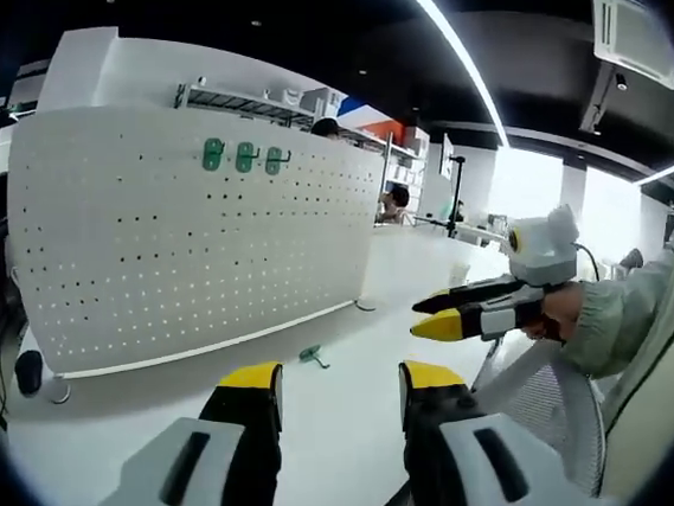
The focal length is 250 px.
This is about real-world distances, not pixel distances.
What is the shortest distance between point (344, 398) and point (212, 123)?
42.7 centimetres

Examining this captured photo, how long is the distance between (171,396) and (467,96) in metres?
4.51

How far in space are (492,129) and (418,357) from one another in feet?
17.79

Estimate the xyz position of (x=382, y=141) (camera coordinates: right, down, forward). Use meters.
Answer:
(0.696, -1.719, 3.570)

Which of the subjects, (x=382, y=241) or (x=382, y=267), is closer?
(x=382, y=267)

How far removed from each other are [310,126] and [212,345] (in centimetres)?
328.3

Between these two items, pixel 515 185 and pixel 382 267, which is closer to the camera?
pixel 382 267

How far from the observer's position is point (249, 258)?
1.259ft

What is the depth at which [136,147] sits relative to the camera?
0.21 meters

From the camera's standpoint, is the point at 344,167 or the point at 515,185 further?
the point at 515,185

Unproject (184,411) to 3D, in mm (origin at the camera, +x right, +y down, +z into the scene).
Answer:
(-201, 210, 235)

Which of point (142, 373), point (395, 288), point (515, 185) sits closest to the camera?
point (142, 373)

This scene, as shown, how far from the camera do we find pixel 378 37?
195.9 cm

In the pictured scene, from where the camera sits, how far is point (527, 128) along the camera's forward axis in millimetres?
3299

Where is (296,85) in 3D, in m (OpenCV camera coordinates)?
(-0.553, -2.264, 2.832)

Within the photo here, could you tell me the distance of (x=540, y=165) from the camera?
12.412 feet

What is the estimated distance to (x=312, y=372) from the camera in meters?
0.37

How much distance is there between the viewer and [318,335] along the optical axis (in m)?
0.47

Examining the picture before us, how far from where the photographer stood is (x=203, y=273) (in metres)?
0.33

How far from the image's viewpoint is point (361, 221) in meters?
0.57

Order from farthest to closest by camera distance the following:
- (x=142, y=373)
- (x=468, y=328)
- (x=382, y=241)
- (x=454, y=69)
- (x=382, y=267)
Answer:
(x=454, y=69) > (x=382, y=241) > (x=382, y=267) > (x=142, y=373) > (x=468, y=328)

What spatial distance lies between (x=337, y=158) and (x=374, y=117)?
4.55 m

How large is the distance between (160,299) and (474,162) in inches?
234.34
